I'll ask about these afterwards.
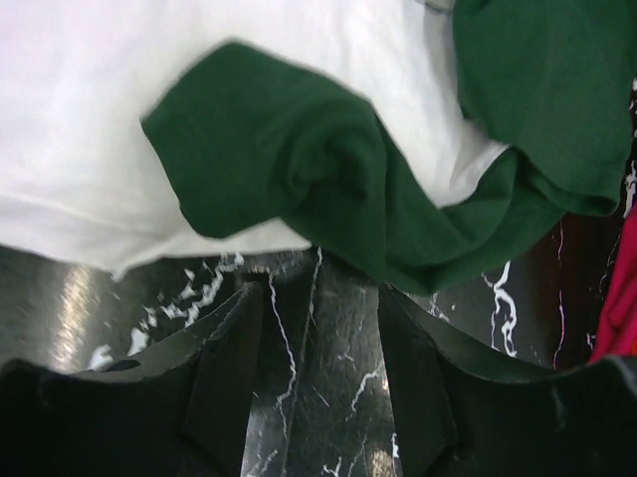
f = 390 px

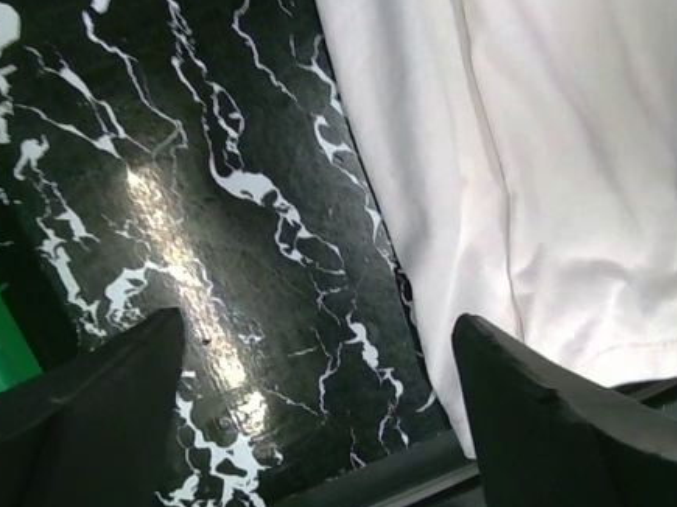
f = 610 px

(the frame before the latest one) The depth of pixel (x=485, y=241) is 23 centimetres.
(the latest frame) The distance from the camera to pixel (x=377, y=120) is 29 centimetres.
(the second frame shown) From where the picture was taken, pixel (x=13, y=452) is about 7 centimetres away.
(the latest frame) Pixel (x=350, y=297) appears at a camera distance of 33 centimetres.
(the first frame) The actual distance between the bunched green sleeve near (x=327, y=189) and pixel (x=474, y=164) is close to 11 centimetres.
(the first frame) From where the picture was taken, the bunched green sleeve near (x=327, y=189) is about 19 centimetres away.
